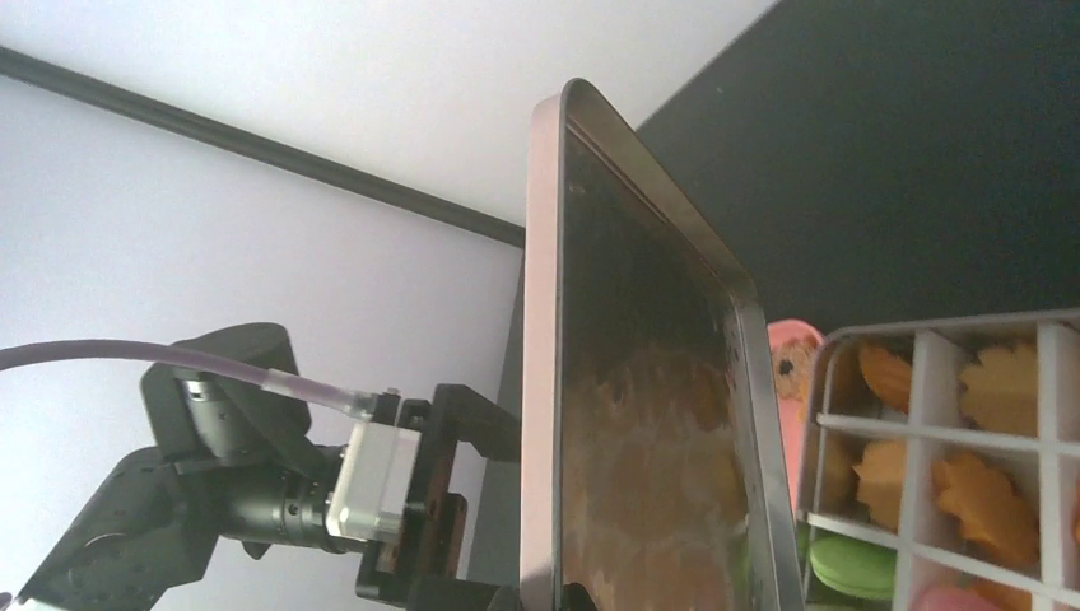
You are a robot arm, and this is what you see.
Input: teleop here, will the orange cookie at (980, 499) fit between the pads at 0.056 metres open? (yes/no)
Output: Yes
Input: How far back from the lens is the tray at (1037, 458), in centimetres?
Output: Estimated at 19 centimetres.
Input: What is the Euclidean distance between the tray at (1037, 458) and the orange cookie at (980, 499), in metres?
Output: About 0.03 metres apart.
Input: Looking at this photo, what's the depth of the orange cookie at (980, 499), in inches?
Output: Approximately 8 inches.
